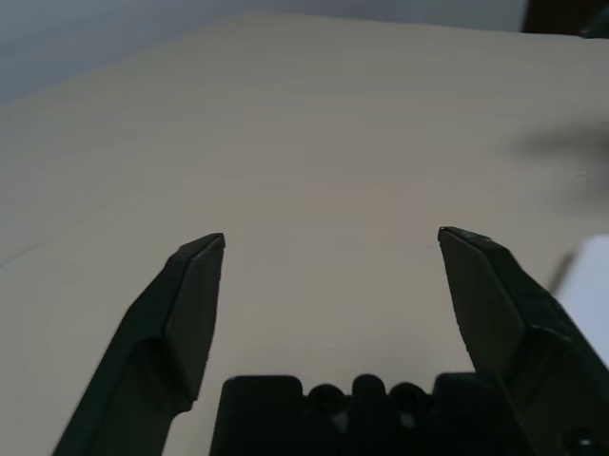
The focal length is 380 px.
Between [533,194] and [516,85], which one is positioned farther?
[516,85]

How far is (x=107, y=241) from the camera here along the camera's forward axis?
0.365 metres

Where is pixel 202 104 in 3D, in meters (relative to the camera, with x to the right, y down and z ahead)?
(-0.160, -0.196, 0.583)

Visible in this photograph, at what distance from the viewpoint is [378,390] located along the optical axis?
62 mm

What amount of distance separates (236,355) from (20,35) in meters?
0.791

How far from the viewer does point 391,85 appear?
53.9 centimetres

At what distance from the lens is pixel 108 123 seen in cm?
57.7

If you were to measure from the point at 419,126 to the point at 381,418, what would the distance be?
1.427 ft

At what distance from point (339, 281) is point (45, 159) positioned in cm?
47.3

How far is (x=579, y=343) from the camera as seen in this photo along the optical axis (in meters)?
0.069

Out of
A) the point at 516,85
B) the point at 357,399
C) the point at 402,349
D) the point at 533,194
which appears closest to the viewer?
the point at 357,399

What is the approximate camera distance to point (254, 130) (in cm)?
49.2

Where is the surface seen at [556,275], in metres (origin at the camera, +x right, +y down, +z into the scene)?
(0.184, 0.034, 0.272)

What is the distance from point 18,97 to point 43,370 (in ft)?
2.263

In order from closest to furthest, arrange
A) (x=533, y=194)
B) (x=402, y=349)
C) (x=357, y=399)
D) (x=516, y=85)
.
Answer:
(x=357, y=399)
(x=402, y=349)
(x=533, y=194)
(x=516, y=85)

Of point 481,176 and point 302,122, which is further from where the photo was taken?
point 302,122

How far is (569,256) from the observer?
28.4 centimetres

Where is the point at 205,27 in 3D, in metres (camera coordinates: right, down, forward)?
(-0.250, -0.507, 0.931)

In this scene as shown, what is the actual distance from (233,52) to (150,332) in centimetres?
78.9

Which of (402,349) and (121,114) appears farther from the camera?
(121,114)

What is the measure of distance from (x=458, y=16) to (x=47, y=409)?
1.377 meters

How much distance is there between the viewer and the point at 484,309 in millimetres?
91

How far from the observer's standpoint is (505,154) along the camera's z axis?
15.16 inches
